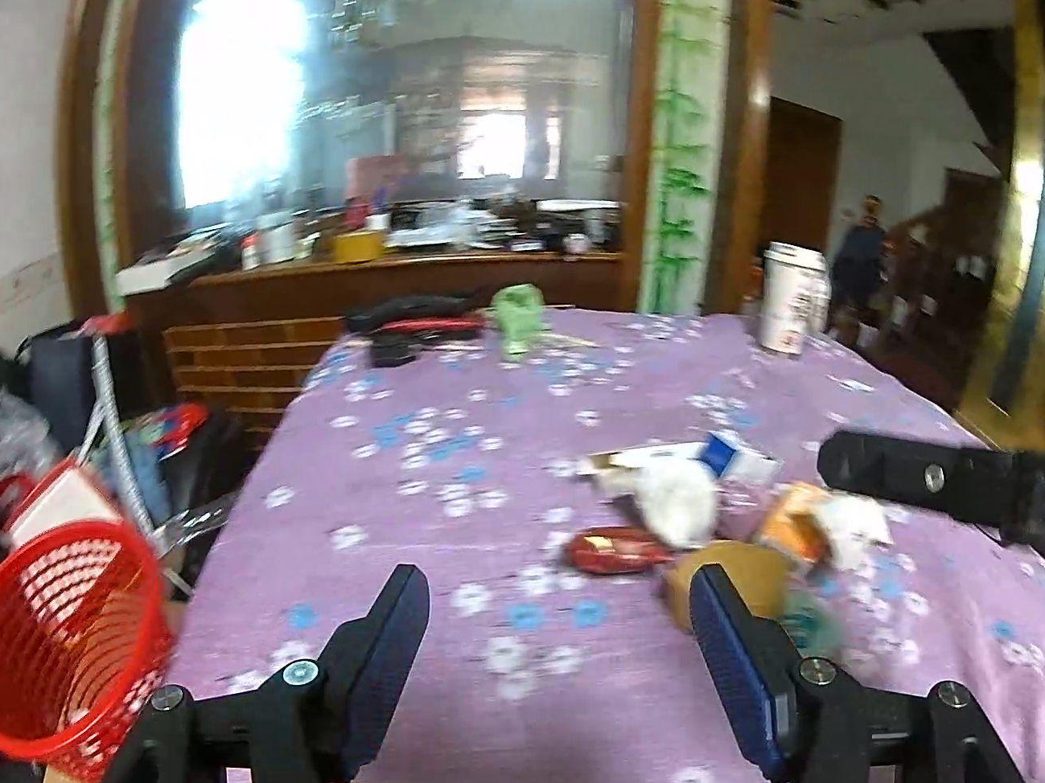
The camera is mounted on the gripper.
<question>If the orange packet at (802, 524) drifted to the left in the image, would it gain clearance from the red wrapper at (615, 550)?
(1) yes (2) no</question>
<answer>(2) no</answer>
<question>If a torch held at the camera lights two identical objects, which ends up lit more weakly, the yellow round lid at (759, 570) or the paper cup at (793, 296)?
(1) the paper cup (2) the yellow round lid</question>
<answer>(1) the paper cup</answer>
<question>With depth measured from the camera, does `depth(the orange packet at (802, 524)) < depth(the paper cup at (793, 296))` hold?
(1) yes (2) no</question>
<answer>(1) yes</answer>
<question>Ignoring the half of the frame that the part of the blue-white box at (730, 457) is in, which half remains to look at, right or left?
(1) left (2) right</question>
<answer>(1) left</answer>
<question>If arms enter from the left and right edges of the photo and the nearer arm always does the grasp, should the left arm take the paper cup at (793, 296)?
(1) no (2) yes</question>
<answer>(1) no</answer>
